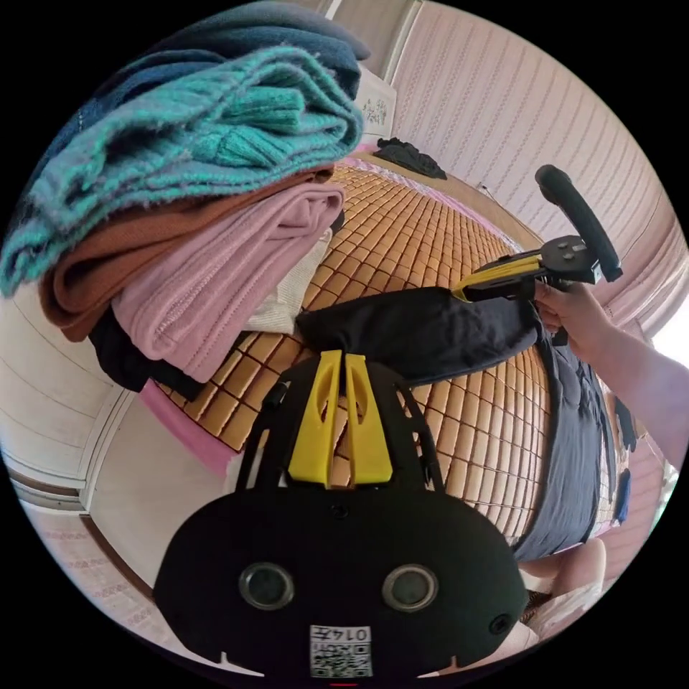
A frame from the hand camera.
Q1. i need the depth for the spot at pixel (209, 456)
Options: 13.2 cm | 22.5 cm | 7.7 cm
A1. 13.2 cm

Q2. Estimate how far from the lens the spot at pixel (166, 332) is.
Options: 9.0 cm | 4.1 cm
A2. 9.0 cm

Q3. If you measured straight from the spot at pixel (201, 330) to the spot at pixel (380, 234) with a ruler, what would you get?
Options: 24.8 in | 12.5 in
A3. 12.5 in

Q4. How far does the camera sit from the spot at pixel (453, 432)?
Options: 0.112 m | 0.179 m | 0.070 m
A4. 0.179 m

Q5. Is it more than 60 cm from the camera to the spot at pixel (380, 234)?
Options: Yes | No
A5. No

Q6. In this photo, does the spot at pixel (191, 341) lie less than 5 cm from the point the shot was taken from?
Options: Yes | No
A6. No

